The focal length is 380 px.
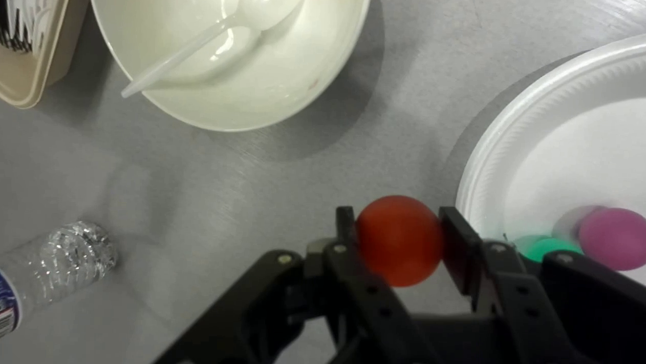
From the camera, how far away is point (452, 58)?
258 millimetres

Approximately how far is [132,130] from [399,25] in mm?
251

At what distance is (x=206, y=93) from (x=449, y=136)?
0.583 ft

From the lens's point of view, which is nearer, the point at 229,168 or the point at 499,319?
the point at 499,319

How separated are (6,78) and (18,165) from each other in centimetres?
11.3

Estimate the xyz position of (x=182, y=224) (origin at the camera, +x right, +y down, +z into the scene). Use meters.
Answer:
(-0.134, 0.041, 0.360)

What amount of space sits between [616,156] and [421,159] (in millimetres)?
122

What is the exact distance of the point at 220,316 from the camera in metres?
0.095

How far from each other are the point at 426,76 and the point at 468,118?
1.65 inches

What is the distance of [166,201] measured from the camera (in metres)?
0.358

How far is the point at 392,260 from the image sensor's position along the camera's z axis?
153 millimetres

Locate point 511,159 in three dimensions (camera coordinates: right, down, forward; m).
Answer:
(0.127, -0.015, 0.253)

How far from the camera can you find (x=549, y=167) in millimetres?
254

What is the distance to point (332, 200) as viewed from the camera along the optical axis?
0.311 metres

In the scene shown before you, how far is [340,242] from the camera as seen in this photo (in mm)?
131

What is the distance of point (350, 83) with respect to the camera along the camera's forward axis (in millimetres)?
281

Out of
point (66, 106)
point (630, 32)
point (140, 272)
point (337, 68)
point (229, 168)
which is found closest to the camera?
point (337, 68)

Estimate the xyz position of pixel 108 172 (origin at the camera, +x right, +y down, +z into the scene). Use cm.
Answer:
(-20.8, -0.9, 36.7)

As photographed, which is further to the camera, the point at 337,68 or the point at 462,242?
the point at 337,68

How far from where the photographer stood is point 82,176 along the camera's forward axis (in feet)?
1.239

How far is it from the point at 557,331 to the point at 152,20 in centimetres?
28.6

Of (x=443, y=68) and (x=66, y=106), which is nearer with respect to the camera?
(x=443, y=68)

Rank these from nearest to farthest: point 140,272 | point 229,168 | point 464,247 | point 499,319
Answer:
1. point 499,319
2. point 464,247
3. point 229,168
4. point 140,272
